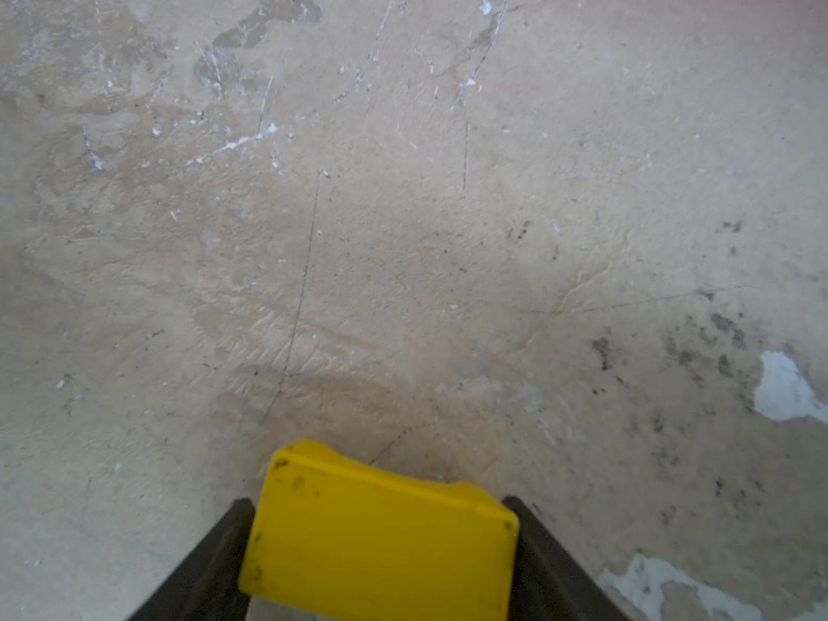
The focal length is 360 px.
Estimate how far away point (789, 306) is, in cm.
11.9
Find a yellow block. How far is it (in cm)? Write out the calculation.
Pixel: (384, 550)
Opposite edges: (257, 512), (510, 582)
Size in pixels = √((510 - 257)² + (582 - 512)²) = 263 px
Real size ≈ 5.7 cm
Depth = focal length × real size / size in pixels = 360 × 5.7 / 263 = 7.8 cm
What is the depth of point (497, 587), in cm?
7.7
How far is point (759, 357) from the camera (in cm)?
11.6
